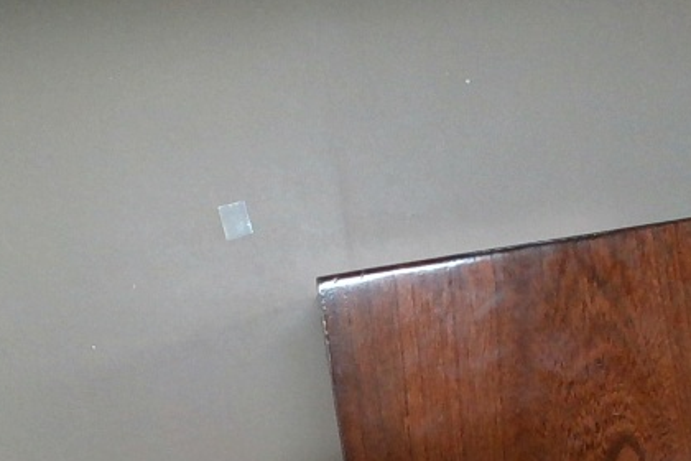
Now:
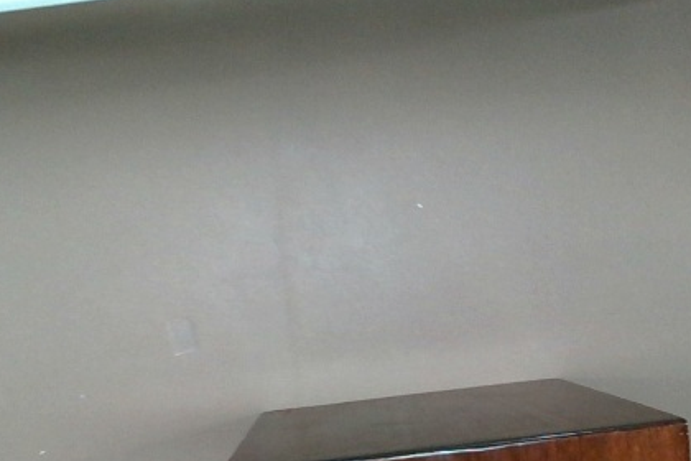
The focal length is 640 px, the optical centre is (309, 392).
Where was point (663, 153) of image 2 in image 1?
out of view
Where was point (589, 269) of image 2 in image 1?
[636, 138]
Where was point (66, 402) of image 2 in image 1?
[118, 294]
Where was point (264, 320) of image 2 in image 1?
[316, 201]
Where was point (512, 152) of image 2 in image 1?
[555, 25]
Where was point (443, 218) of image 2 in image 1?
[490, 93]
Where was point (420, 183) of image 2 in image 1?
[467, 59]
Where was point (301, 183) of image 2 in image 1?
[350, 63]
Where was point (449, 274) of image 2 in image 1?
[499, 148]
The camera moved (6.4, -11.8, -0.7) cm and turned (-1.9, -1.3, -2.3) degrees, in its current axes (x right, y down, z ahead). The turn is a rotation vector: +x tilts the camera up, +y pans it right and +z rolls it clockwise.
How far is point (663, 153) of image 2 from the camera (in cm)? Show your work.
Same point in image 1: out of view, so can't triangulate
Depth by eye ≈ 51.8 cm
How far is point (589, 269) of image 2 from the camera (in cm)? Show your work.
Same point in image 1: (636, 138)
Lens distortion: small
Without the rotation = (636, 138) rotated by (1.9, 1.3, 2.3) degrees = (670, 124)
Parallax in y = 124 - 269 = -145 px
Pixels from centre = 124 - 392 = -268 px
Depth = (focal length × move down - pixels from centre × move ahead) / parallax = (640 × (-11.8) - (-268) × (-0.7)) / (-145) = (-7552 - 187.6) / (-145) = -7739.6 / (-145) = 53.4 cm
